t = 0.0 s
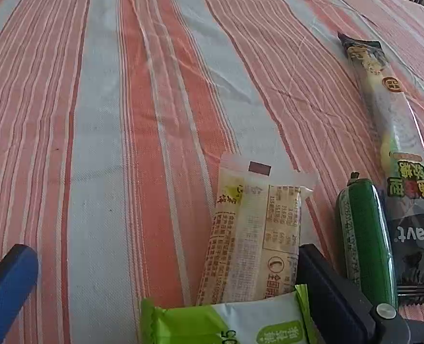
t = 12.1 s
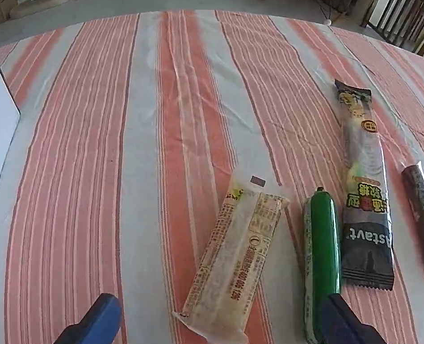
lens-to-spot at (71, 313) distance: 12.5 cm.
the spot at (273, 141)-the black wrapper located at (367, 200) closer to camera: The black wrapper located at (367, 200).
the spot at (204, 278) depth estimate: 13.6 cm.
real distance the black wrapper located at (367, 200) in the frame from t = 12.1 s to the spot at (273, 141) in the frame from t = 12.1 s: 8.4 cm.
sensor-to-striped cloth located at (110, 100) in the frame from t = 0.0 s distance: 15.5 cm.
